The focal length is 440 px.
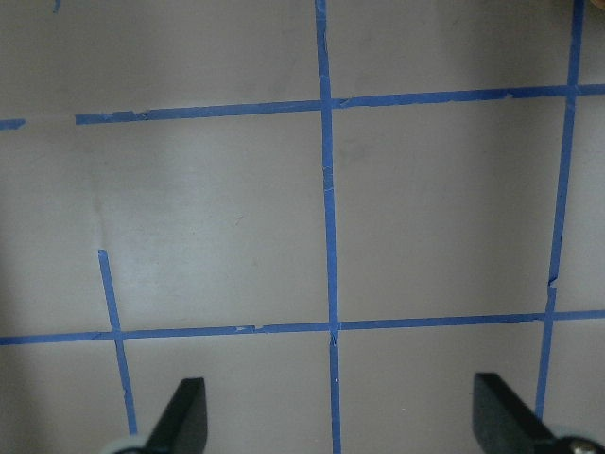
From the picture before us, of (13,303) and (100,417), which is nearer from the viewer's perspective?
(13,303)

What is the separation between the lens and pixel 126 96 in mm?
427

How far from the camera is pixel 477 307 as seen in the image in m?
0.480

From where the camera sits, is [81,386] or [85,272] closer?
[85,272]

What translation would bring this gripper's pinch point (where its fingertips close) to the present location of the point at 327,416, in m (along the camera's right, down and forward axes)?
(0.012, 0.169, 0.359)

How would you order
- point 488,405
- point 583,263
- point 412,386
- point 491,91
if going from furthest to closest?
point 412,386 > point 583,263 > point 491,91 > point 488,405

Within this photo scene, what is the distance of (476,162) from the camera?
0.439 m

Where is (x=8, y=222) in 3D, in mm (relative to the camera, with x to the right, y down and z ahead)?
(-319, -1, 463)

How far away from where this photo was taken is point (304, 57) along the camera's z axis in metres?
0.416

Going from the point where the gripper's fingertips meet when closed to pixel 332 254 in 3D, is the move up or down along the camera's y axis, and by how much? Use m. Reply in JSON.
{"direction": "up", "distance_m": 0.027}

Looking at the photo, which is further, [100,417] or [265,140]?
[100,417]

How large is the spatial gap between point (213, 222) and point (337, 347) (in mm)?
198

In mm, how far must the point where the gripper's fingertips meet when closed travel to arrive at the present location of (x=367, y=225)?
308

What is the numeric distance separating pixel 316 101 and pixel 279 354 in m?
0.280

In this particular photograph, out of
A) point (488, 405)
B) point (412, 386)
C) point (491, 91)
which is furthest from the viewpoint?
point (412, 386)

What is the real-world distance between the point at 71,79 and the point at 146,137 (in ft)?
0.292

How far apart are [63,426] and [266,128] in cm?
43.6

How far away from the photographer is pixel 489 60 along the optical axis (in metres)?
0.414

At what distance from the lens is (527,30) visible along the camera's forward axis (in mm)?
407

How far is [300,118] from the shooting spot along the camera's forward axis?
43.0 centimetres

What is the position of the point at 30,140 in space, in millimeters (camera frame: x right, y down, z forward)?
(-281, -85, 440)

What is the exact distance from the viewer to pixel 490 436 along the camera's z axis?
0.433 ft

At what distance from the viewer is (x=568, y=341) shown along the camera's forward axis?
1.609 feet

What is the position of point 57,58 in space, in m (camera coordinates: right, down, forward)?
(-0.242, -0.160, 0.420)

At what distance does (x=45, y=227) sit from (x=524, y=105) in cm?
50.5

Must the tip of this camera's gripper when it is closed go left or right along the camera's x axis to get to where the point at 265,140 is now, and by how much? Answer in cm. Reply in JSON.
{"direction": "left", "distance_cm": 5.4}

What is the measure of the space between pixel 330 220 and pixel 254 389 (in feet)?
0.725
